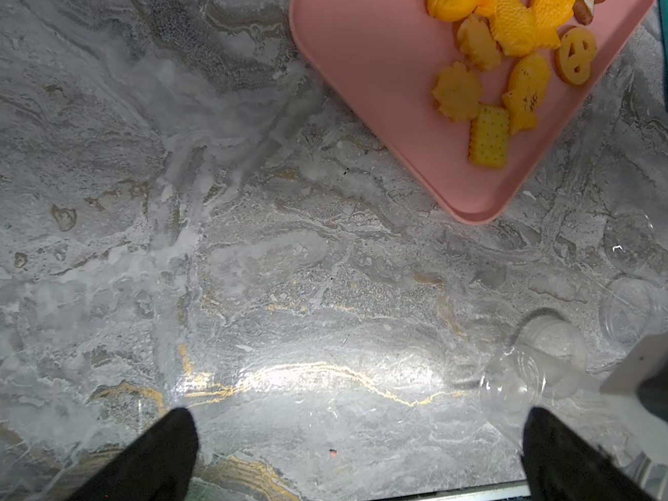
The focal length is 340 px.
> The point at (x=565, y=16) is how far from the camera? In mm, please. No need to be exact. Use a full sentence.
The camera sees the point at (x=565, y=16) at a depth of 264 mm.
> Which is farther out, the point at (x=328, y=438) or the point at (x=111, y=493)? Use a full sentence.
Of the two, the point at (x=328, y=438) and the point at (x=111, y=493), the farther is the point at (x=328, y=438).
> How far is the point at (x=596, y=230) from the point at (x=565, y=16)? In mm, please. No need to be exact. Use a full sentence.
Measured point to point, the point at (x=596, y=230) and the point at (x=565, y=16) are 178 mm apart.
> how much further is the point at (x=596, y=230) than the point at (x=97, y=333) from the cam
In mm, please. No need to be exact. Use a full sentence.
The range offset of the point at (x=596, y=230) beyond the point at (x=97, y=333) is 66 mm.
> How far from the camera would you say the point at (x=220, y=301) is? In mm, please. No need to be exact. Use a full sentence.
Looking through the camera, the point at (x=220, y=301) is about 248 mm away.
> Depth estimate for the point at (x=184, y=435), please. In mm, please. No need to be exact. Use a full sentence.
The range from the camera to the point at (x=184, y=435) is 97 mm.
